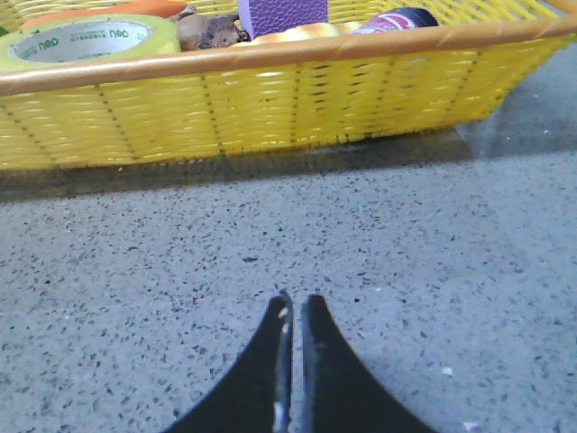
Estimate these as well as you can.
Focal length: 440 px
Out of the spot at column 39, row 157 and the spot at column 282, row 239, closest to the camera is the spot at column 282, row 239.
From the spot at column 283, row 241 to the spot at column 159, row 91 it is 87 mm.
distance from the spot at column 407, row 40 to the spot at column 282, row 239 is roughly 100 mm
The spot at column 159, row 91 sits 197 mm from the camera.
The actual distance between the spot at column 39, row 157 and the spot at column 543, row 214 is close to 252 mm.
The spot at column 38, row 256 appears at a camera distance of 199 mm.
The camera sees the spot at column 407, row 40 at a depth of 184 mm.
